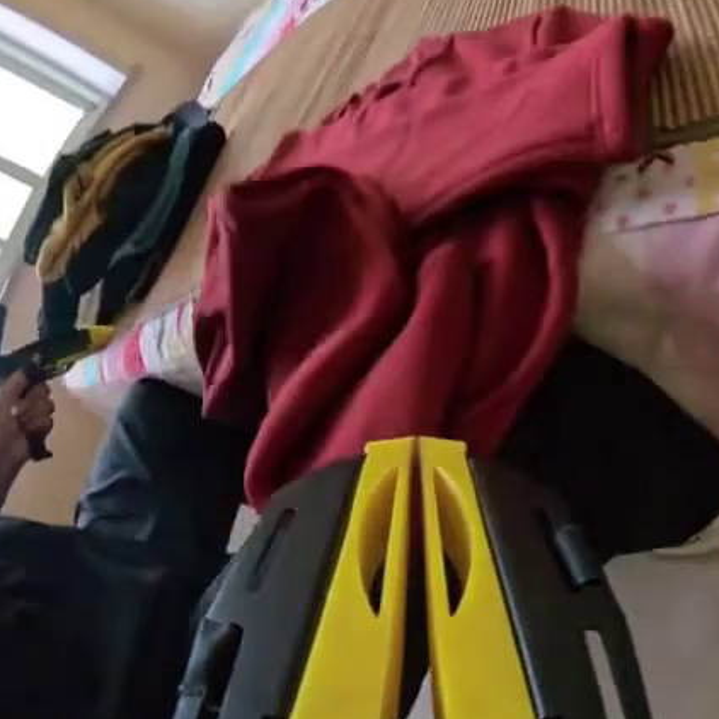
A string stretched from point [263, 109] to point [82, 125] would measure 1748 millimetres.
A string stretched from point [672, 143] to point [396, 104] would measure 257 millimetres.
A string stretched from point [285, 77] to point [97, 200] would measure 446 millimetres.
